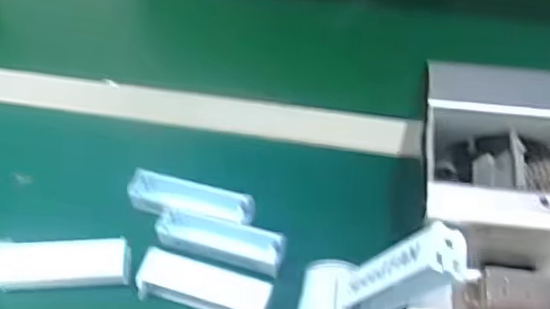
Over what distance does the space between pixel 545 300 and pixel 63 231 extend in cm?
41.7

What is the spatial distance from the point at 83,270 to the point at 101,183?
4.59 inches

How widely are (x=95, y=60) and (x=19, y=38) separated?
33.9 cm

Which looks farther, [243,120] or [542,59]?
[542,59]

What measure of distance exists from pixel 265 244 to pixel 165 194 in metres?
0.10

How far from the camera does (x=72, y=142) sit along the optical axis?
55.5 cm

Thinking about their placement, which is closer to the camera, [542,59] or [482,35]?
[542,59]

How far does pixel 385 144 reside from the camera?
19.97 inches

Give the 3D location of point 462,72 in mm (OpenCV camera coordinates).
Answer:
(144, -62, 458)

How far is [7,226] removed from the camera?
539 millimetres

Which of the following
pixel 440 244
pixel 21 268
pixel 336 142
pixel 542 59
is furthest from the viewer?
pixel 542 59

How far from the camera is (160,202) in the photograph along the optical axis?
0.50 meters

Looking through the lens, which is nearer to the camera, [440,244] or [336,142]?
[440,244]

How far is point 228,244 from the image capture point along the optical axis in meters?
0.47

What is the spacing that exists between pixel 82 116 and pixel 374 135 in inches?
10.55

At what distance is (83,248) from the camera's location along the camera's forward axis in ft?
1.53

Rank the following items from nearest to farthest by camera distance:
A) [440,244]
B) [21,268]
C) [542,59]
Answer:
[440,244] → [21,268] → [542,59]

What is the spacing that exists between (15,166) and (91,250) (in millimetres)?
139

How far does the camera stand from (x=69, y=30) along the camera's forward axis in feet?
7.88

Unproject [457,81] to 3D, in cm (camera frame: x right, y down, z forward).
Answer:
(14.2, -5.5, 46.1)

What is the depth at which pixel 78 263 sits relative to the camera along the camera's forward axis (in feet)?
1.53

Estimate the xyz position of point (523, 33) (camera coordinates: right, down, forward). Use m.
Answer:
(0.362, -0.174, 0.873)

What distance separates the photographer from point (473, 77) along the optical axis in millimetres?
451
